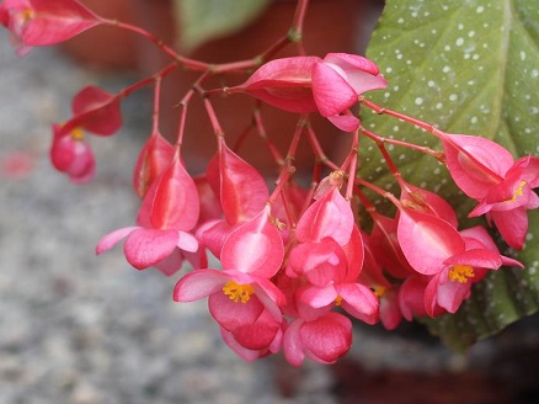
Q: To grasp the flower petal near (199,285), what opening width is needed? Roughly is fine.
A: 8 mm.
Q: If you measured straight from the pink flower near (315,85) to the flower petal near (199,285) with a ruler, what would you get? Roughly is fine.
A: 66 mm.
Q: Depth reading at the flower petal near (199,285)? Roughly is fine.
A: 380 mm.
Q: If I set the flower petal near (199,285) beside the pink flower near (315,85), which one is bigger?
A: The pink flower.
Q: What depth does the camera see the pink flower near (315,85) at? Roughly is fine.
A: 376 mm.
